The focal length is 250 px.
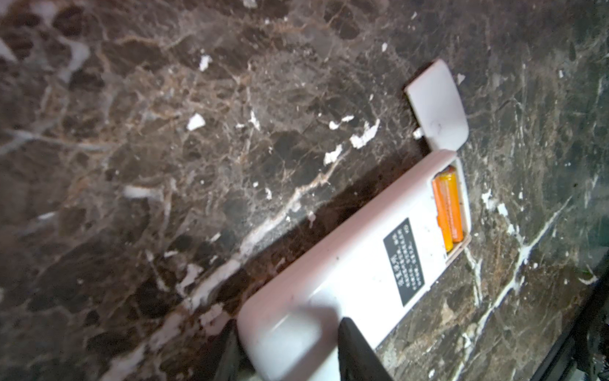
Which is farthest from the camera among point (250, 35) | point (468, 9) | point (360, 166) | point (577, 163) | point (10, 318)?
point (577, 163)

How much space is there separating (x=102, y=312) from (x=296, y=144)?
0.09m

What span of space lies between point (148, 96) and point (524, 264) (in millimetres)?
287

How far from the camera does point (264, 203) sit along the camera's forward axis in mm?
100

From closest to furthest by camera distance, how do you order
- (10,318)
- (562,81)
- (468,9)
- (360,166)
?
(10,318) → (360,166) → (468,9) → (562,81)

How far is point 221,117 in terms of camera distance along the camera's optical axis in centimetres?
8.9

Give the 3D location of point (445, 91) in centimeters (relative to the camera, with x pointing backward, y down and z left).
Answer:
(-14.5, -5.2, -7.8)

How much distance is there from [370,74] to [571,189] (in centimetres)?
26.8

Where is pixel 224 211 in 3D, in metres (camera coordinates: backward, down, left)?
(-0.092, 0.007, 0.031)

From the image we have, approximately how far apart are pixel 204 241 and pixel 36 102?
0.06 m

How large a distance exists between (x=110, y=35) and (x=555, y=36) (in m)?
0.32

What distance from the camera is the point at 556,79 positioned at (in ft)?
0.76

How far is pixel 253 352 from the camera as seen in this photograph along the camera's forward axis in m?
0.08

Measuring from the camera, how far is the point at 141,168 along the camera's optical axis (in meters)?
0.08

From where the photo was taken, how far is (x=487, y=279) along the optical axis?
19.2 centimetres

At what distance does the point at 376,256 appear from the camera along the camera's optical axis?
105mm

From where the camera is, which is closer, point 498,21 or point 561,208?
point 498,21

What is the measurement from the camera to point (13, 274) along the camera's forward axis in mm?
62

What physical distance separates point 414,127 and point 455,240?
0.06 m

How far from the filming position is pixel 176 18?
0.263 feet

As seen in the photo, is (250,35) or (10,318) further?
(250,35)

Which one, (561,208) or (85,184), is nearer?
(85,184)

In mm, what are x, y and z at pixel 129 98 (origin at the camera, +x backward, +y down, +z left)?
(-75, -28, 56)
